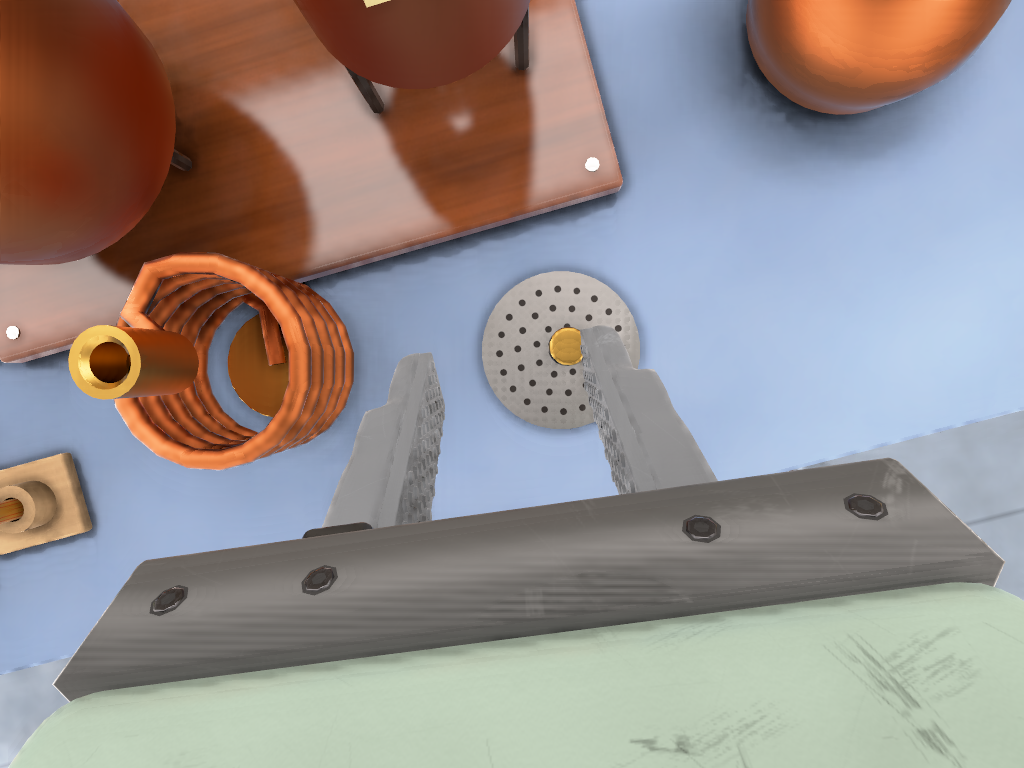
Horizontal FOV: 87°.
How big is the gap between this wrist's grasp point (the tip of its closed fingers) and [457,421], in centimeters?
16.5

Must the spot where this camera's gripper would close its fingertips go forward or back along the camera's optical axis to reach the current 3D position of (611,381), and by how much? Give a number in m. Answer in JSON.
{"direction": "back", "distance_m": 0.034}

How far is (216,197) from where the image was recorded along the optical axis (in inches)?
12.18

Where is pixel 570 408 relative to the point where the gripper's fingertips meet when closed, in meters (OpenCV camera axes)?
(0.035, 0.019, 0.154)

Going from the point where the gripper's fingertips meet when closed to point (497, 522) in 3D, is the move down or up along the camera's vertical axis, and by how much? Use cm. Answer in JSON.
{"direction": "down", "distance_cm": 2.4}

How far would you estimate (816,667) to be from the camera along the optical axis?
0.169 feet

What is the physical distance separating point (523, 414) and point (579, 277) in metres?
0.087

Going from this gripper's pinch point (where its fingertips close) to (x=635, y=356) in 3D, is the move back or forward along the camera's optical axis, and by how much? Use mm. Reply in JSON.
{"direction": "forward", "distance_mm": 152}

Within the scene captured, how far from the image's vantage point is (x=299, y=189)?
0.308 meters

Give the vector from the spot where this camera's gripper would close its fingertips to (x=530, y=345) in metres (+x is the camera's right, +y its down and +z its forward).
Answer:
(0.011, -0.018, 0.154)

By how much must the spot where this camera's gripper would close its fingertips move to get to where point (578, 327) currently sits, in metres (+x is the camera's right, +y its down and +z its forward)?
(0.040, -0.029, 0.152)

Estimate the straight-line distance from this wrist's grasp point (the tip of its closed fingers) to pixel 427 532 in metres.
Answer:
0.092

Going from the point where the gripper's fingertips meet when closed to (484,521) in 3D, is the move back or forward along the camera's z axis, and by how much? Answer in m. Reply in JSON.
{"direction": "back", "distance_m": 0.088}

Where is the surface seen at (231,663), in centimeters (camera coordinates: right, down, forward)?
(-3.3, 3.3, 6.3)

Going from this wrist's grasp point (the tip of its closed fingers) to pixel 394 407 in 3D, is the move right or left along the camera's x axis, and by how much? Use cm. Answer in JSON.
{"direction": "left", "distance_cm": 2.8}

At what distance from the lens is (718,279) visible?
31.5 centimetres

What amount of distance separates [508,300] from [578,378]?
0.202 feet

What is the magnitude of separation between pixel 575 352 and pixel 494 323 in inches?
3.33

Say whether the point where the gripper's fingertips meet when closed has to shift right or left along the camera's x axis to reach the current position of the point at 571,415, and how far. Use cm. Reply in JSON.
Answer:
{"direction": "right", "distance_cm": 3.6}

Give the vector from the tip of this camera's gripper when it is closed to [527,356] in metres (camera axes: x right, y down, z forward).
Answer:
(0.010, -0.012, 0.154)
